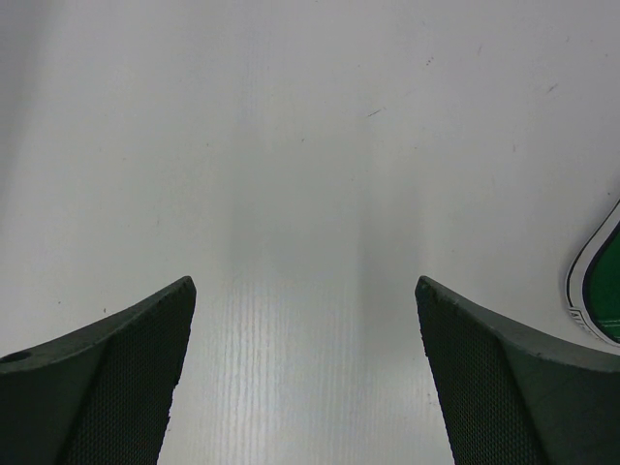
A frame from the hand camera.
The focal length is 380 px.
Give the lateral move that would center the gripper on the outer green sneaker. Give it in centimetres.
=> Right 17.6 cm
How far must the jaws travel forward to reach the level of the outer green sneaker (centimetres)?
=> 4.4 cm
